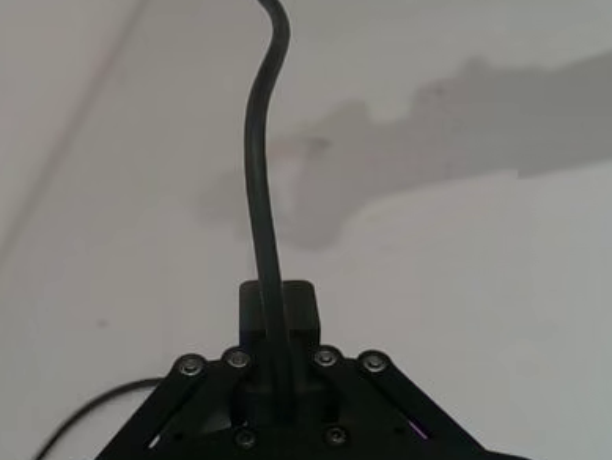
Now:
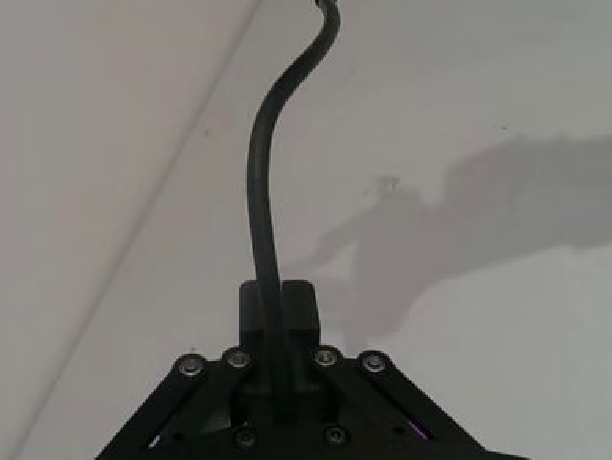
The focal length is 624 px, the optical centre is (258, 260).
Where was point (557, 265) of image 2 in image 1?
[492, 242]
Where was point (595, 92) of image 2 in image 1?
[534, 58]
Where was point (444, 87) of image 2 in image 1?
[376, 44]
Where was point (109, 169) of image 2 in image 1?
[8, 118]
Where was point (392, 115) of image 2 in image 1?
[320, 72]
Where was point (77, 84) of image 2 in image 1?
out of view
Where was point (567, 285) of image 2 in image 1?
[502, 265]
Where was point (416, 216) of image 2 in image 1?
[344, 184]
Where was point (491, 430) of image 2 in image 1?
hidden
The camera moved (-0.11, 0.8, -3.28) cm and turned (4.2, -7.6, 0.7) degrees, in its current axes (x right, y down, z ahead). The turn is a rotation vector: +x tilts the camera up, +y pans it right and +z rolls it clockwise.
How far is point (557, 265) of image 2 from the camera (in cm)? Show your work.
Same point in image 1: (492, 242)
Lens distortion: small
With the camera's turn undone = (492, 242) rotated by (-4.2, 7.6, -0.7) degrees = (592, 285)
Disparity in x = 592 - 557 = 35 px
Pixels from centre = 592 - 258 = 334 px
Depth = (focal length * move right - pixels from centre * move ahead) / disparity = (624 * (-0.11) - 334 * (-3.28)) / 35 = (-68.64 - (-1095.52)) / 35 = 1026.88 / 35 = 29.3 cm
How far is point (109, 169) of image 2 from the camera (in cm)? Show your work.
Same point in image 1: (8, 118)
Lens distortion: small
With the camera's turn undone = (8, 118) rotated by (-4.2, 7.6, -0.7) degrees = (101, 173)
Disparity in x = 101 - 109 = -8 px, too small to triangulate
Depth ~ 63.1 cm
